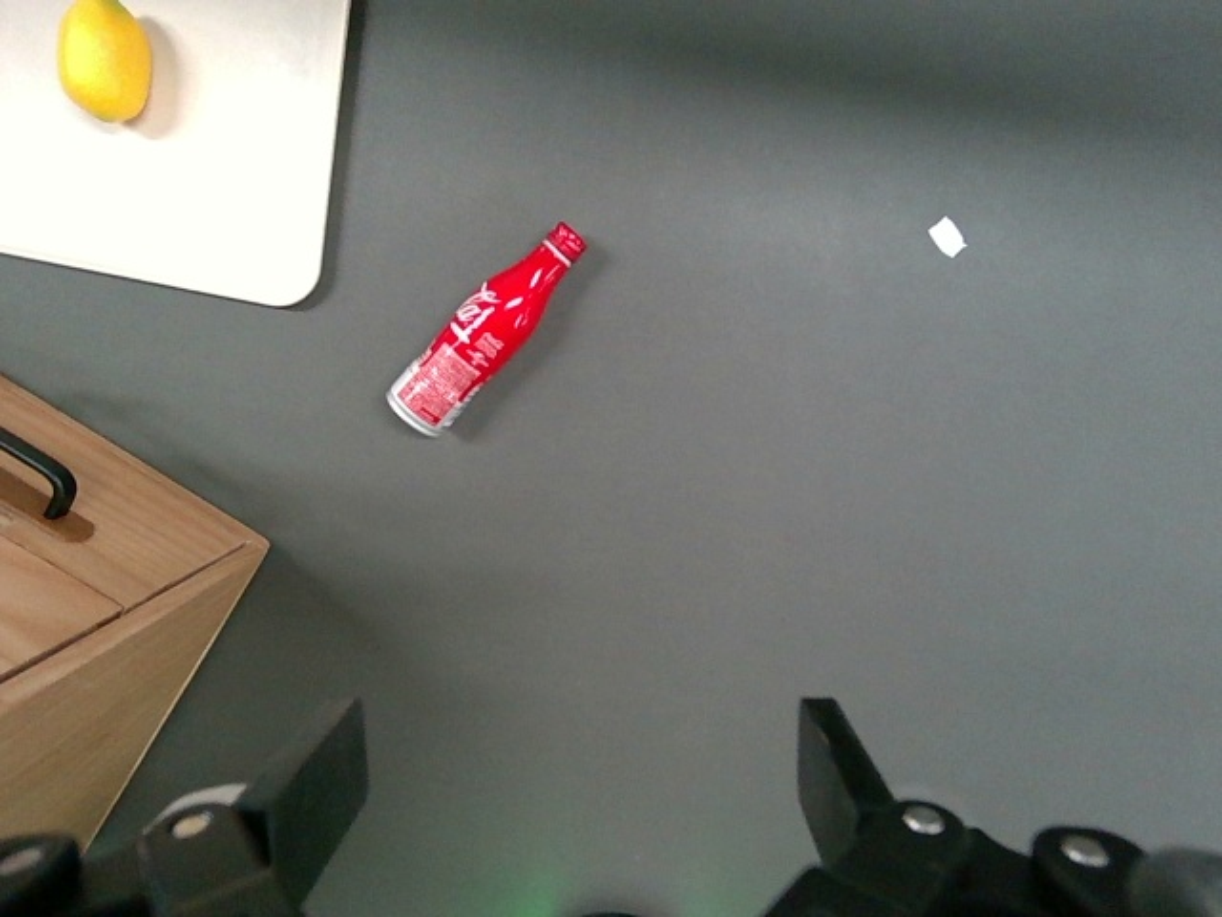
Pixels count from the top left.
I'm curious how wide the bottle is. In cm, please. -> 4.9
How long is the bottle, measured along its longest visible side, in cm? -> 18.8
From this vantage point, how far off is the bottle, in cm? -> 53.5
